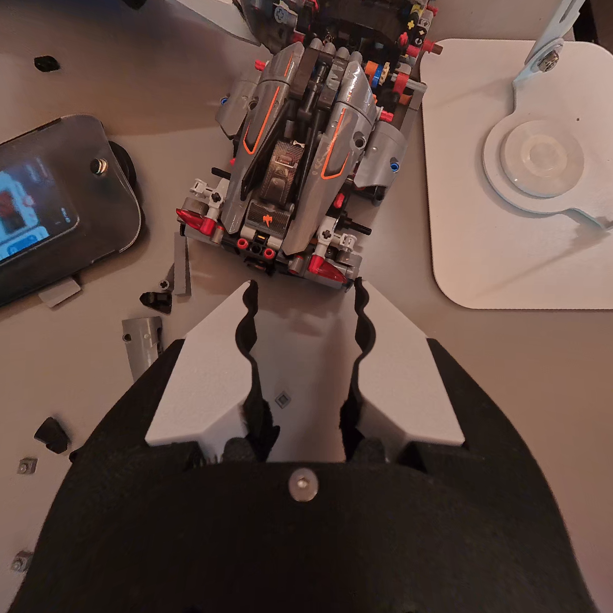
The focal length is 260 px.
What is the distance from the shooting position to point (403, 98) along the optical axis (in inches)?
7.57

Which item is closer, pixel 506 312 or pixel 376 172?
pixel 376 172

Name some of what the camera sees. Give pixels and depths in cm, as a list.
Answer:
- red lights [323, 267]: 13.9 cm
- holder [49, 199]: 17.3 cm

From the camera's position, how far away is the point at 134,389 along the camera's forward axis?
7.2 centimetres

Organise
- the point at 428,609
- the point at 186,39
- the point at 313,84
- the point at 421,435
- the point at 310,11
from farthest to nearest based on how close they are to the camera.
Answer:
the point at 186,39 > the point at 310,11 > the point at 313,84 > the point at 421,435 > the point at 428,609

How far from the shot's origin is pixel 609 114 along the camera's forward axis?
0.209 m

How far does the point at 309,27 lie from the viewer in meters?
0.171

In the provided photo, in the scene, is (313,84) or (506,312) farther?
(506,312)

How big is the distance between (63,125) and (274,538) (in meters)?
0.278

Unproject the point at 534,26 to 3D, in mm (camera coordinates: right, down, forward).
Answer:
(198, -242, 223)

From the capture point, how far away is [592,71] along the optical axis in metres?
0.213

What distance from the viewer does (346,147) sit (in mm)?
140

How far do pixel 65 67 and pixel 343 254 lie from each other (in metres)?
0.276

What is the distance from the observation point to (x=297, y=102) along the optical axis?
14.0 cm

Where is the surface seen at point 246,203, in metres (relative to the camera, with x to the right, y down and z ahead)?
(-0.033, -0.057, 0.142)

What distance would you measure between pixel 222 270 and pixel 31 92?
21.2cm

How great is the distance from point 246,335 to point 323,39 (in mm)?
210

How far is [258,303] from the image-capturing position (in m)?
0.185
